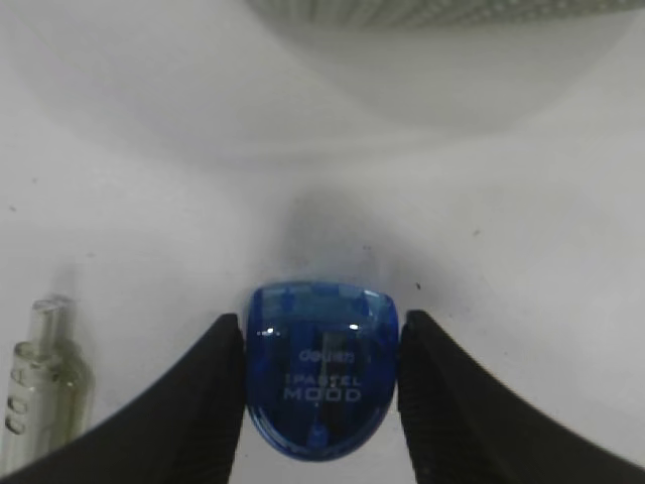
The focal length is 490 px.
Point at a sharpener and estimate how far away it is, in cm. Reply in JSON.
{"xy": [319, 367], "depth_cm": 11.1}
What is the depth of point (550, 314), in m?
0.131
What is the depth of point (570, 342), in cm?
13.3
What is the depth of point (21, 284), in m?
0.119
